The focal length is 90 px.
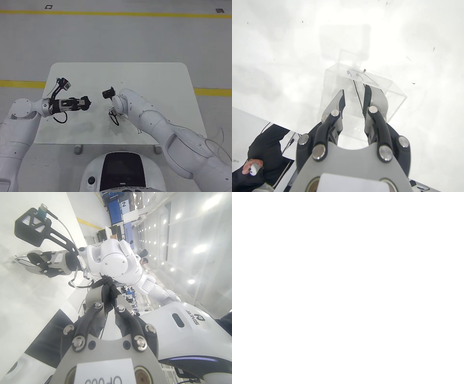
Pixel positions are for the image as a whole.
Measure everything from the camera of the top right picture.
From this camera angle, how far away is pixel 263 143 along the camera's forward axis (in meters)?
0.668

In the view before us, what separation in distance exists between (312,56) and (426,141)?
0.267 meters

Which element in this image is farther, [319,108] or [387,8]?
[319,108]

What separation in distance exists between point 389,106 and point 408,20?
0.120 meters

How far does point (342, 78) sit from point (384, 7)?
3.94 inches

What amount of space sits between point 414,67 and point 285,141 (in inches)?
74.06

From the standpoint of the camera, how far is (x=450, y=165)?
0.206 metres

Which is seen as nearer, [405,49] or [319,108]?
[405,49]

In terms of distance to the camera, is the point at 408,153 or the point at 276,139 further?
the point at 276,139

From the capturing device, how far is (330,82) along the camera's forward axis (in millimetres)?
146

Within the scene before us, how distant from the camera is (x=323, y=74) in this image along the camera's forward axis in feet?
0.461

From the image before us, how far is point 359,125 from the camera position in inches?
7.36

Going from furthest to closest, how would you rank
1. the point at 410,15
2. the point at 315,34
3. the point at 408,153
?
the point at 315,34 > the point at 410,15 > the point at 408,153

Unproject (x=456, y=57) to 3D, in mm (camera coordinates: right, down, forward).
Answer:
(137, -48, 98)

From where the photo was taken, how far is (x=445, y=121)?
14.7 centimetres

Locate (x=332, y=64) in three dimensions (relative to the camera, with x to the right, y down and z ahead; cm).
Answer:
(-2.3, -4.7, 13.0)

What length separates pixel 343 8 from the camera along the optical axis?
95mm

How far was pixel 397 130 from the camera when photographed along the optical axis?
17.7cm

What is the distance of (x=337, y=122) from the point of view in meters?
0.084

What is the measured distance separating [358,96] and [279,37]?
143 millimetres

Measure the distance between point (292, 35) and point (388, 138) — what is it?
165 mm

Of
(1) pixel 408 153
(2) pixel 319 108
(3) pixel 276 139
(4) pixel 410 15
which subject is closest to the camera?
(1) pixel 408 153

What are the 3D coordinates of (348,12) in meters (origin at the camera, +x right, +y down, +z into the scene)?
(0.001, -0.097, 0.095)
